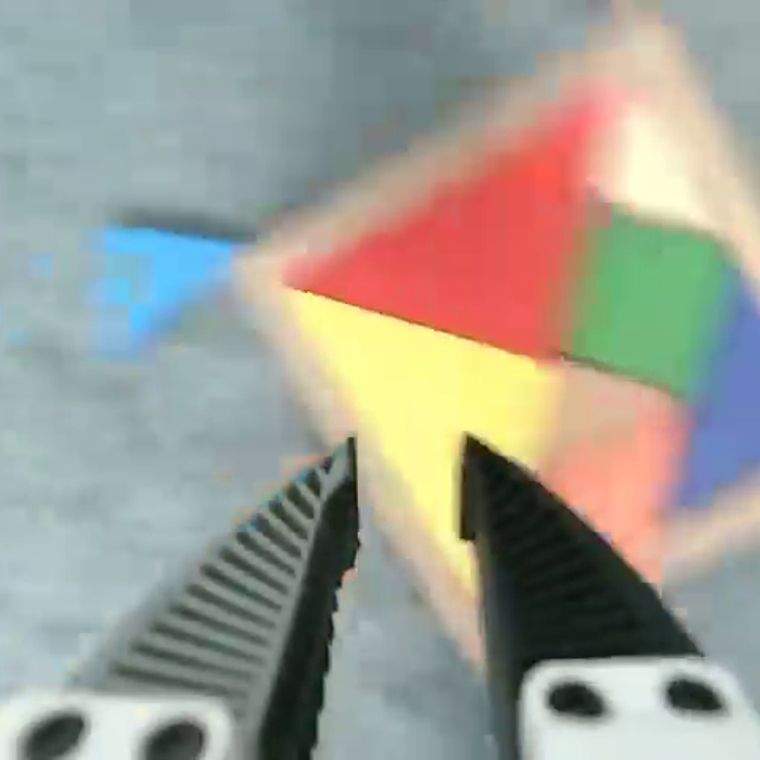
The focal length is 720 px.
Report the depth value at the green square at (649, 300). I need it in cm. 16.8cm.
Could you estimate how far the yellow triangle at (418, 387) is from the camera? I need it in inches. 7.0in.
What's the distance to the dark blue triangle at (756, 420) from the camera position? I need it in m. 0.177m.
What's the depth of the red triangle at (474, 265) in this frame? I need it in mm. 172mm.
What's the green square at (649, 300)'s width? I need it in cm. 3.5cm.
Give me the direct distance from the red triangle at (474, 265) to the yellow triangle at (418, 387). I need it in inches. 1.3in.
